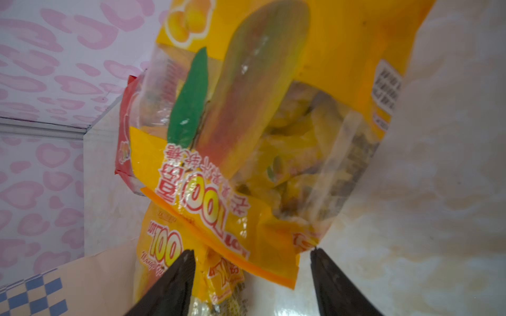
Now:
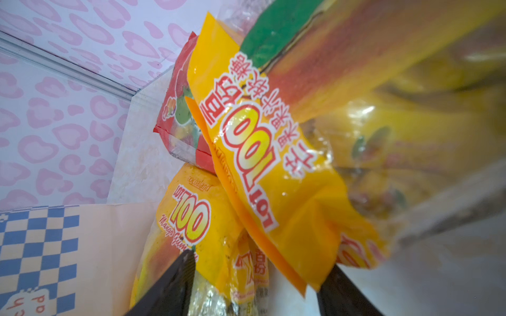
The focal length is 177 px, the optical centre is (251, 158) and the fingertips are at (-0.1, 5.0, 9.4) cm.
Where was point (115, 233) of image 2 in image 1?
[102, 282]
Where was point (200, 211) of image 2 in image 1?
[173, 241]
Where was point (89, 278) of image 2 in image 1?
out of view
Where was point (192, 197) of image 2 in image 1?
[164, 229]
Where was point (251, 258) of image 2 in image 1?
[224, 265]
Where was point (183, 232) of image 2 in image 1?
[162, 262]
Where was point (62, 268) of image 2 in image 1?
out of view
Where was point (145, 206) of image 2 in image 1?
[125, 246]
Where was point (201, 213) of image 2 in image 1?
[174, 242]
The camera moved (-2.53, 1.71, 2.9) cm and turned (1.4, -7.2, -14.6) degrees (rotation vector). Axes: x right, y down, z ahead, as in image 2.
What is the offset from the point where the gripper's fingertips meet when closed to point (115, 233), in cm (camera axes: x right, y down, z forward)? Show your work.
Same point in image 1: (102, 282)
Lens distortion: small
Corrected for the turn = (102, 282) rotated by (-1.4, 7.2, 14.6) degrees = (111, 240)
Disparity in y = 240 − 233 = 7 px, too small to triangulate
Depth by eye ≈ 20.3 cm
Right of the camera ≈ -15.7 cm
Down from the camera ≈ 8.0 cm
From the fingertips = (right, down, depth) − fingertips = (-15.7, 8.0, 20.3) − (-0.1, 5.0, 9.4) = (-15.6, 3.0, 10.9) cm
Between the fingers? no
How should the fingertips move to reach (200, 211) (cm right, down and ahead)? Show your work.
Same point in image 1: (173, 241)
Lens distortion: small
Corrected for the turn = (173, 241) rotated by (-1.4, 7.2, 14.6) degrees = (180, 223)
Disparity in x = 180 − 200 = -20 px
Pixels from centre = 180 − 251 = -71 px
Depth = (focal length × move right − pixels from centre × move ahead) ÷ disparity = (177 × (-2.53) − (-71) × 2.9) ÷ (-20) = (-447.81 − (-205.9)) ÷ (-20) = -241.91 ÷ (-20) = 12.1 cm
Right of the camera ≈ -3.5 cm
Down from the camera ≈ 3.4 cm
From the fingertips = (right, down, depth) − fingertips = (-3.5, 3.4, 12.1) − (-0.1, 5.0, 9.4) = (-3.4, -1.6, 2.7) cm
Between the fingers? no
